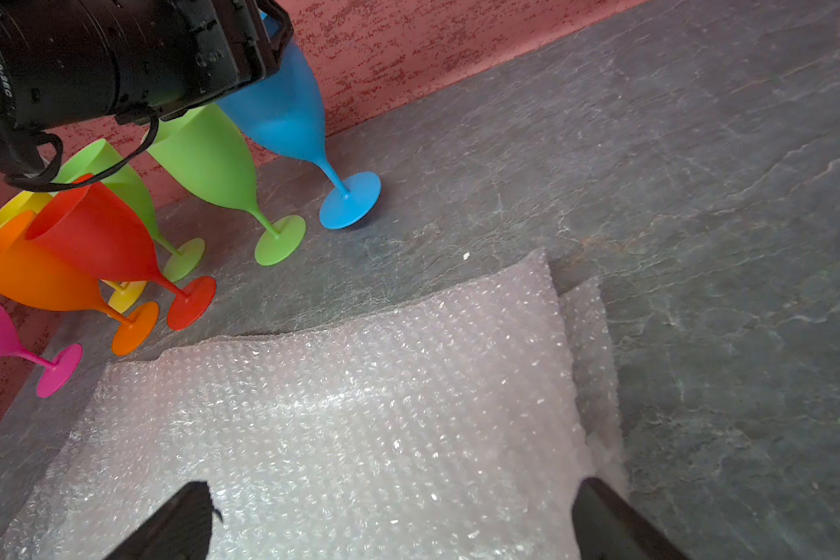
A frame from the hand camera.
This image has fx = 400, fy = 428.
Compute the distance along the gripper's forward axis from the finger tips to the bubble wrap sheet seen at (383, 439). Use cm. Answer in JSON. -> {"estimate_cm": 12.3}
